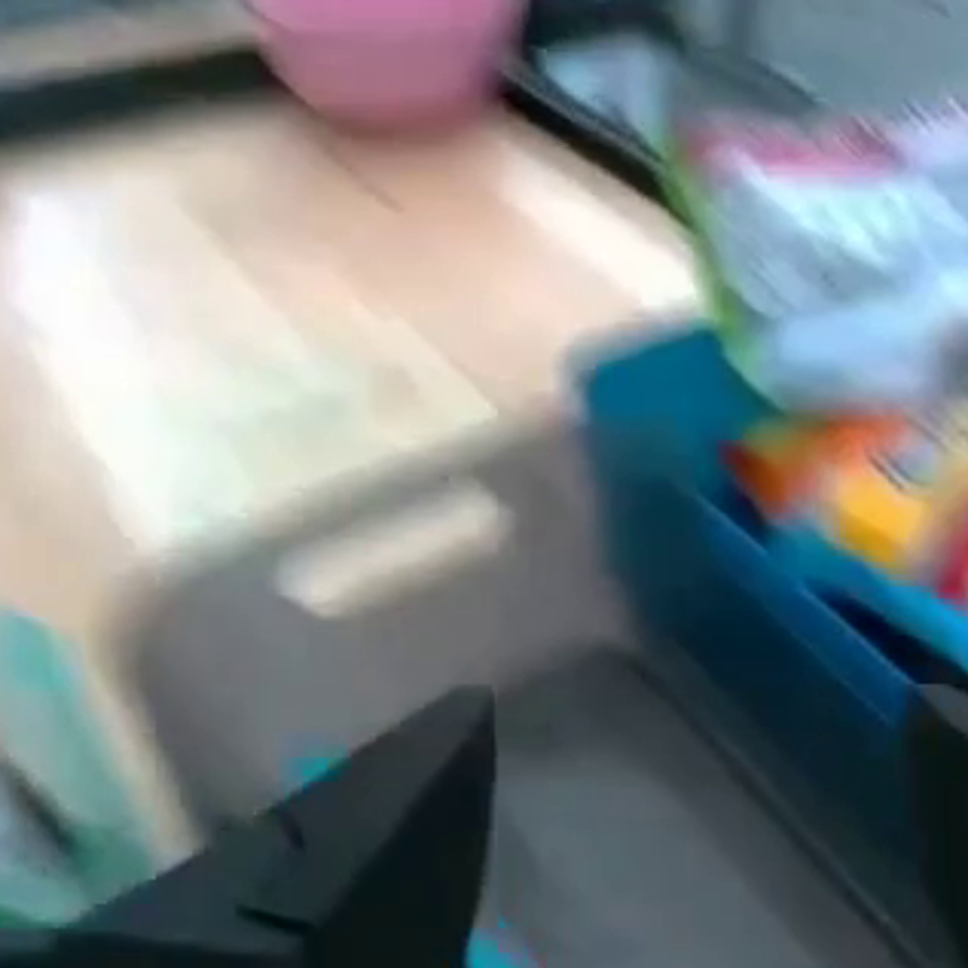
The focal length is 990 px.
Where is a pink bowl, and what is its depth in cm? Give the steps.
Location: (389, 62)
Opposite edges: (270, 64), (499, 64)
Apparent size = 499 − 270 = 229 px
Actual size ≈ 12.8 cm
Depth = focal length × actual size / apparent size = 990 × 12.8 / 229 = 55.3 cm
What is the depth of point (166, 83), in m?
0.582
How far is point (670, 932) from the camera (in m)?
0.242
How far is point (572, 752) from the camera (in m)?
0.278
